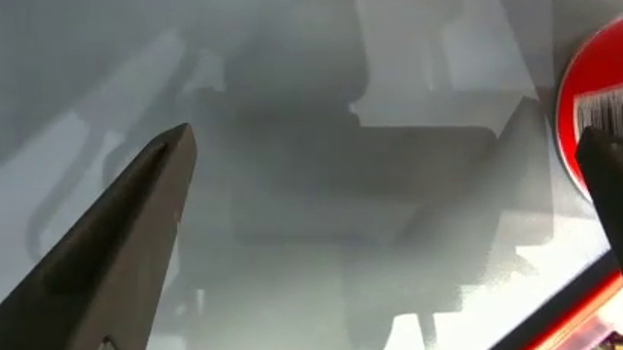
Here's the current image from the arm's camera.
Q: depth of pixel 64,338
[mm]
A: ~73 mm
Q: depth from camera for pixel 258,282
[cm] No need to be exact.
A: ~16 cm
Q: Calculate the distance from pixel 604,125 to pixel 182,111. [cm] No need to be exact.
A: ~12 cm
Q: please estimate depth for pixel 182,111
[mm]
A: ~159 mm
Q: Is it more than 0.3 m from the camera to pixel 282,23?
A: no
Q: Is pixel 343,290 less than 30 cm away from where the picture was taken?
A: yes
